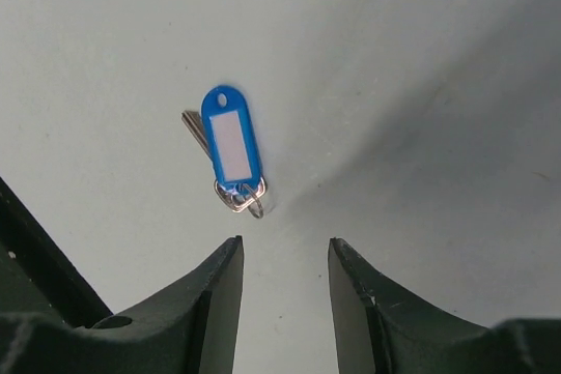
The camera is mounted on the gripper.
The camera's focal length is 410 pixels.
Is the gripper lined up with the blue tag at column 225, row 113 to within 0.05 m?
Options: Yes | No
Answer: Yes
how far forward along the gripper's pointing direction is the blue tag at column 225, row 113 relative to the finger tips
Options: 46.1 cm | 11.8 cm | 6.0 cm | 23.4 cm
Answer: 6.0 cm
